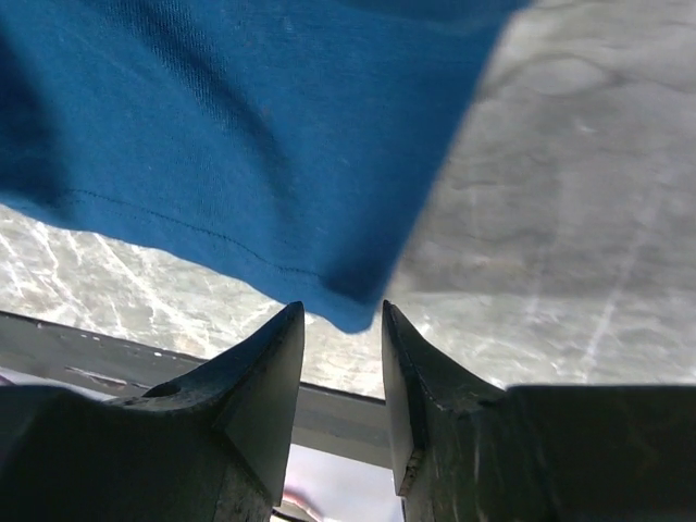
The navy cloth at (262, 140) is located 2.5 in from the end effector's fingertips.
